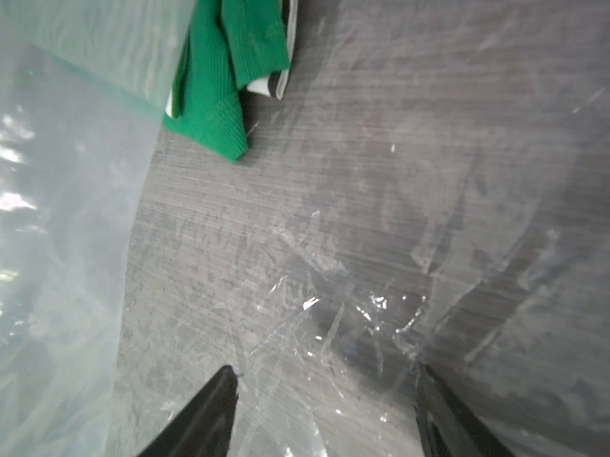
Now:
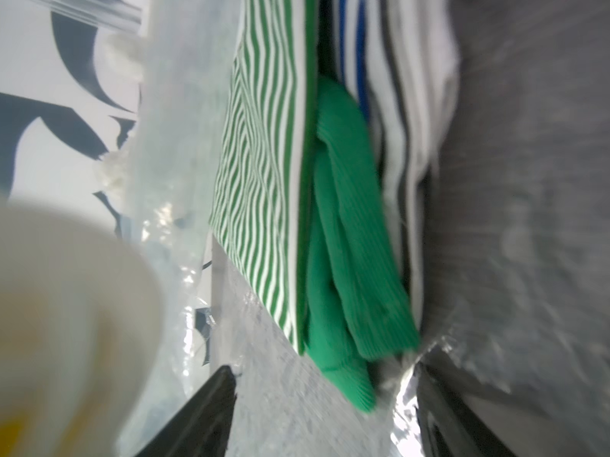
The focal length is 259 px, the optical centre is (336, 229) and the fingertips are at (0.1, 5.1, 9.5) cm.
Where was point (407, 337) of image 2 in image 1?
[282, 55]
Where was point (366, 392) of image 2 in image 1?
[239, 136]
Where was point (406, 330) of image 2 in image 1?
[282, 49]
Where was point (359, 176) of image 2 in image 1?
out of view
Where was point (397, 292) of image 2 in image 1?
[277, 17]
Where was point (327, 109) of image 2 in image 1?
out of view
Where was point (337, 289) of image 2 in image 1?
[223, 24]
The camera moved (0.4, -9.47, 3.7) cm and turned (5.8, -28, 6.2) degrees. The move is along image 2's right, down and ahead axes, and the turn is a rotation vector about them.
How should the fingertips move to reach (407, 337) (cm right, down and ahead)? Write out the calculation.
Same point in image 1: (282, 55)
Lens distortion: small, but non-square pixels can throw off triangulation
Estimated depth: about 8.7 cm
Right of the camera: about 2.4 cm
Down from the camera: about 3.4 cm
Offset = (right, down, depth) - fingertips = (2.4, 3.4, 8.7) - (0.1, 5.1, 9.5) = (2.3, -1.7, -0.8) cm
Between the fingers? no
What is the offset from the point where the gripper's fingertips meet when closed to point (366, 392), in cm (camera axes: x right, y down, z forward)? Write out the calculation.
Same point in image 1: (239, 136)
Lens distortion: small, but non-square pixels can throw off triangulation
Estimated depth: about 10.8 cm
Right of the camera: about 1.3 cm
Down from the camera: about 6.4 cm
Offset = (right, down, depth) - fingertips = (1.3, 6.4, 10.8) - (0.1, 5.1, 9.5) = (1.2, 1.3, 1.3) cm
Between the fingers? maybe
